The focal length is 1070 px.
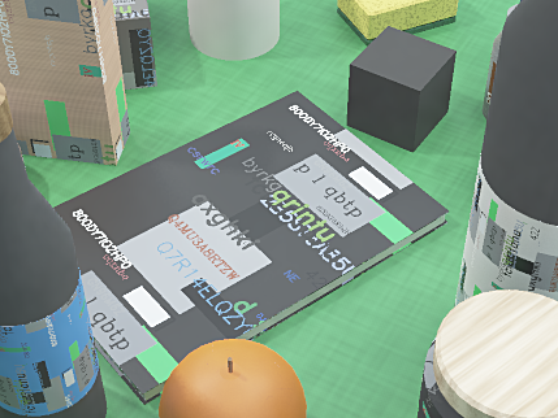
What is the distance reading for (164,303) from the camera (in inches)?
26.25

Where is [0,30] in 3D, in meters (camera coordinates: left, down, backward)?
(0.180, -0.116, -0.707)

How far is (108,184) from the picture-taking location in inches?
29.30

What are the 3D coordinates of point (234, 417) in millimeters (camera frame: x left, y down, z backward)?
(22, 105, -539)

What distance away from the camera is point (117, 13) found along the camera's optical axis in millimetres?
798

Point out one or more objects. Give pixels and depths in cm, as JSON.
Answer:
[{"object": "box", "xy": [40, 24], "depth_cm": 69.8}, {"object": "sponge", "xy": [397, 0], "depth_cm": 87.0}]

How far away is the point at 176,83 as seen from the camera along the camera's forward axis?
84.4 cm

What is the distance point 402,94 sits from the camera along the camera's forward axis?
75.6 cm

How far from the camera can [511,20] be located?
48.9 cm

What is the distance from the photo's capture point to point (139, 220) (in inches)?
28.32

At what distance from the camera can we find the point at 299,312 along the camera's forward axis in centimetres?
67.5
